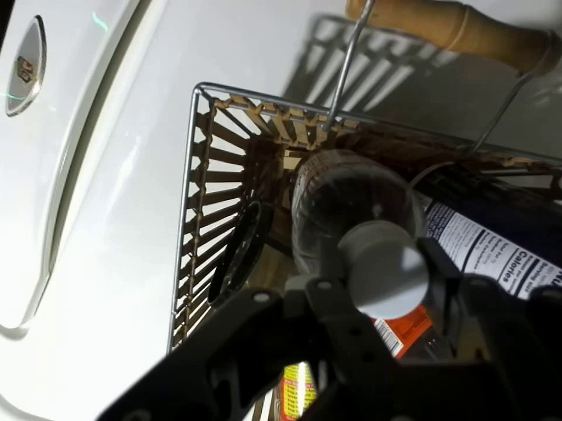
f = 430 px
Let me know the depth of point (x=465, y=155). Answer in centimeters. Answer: 27.9
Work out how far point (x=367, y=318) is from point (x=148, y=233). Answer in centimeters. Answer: 34.5
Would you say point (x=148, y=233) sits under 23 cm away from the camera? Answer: No.
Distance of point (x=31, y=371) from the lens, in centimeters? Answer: 48.5
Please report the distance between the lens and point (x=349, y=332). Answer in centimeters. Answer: 9.5
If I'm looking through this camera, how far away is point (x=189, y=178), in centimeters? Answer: 27.5
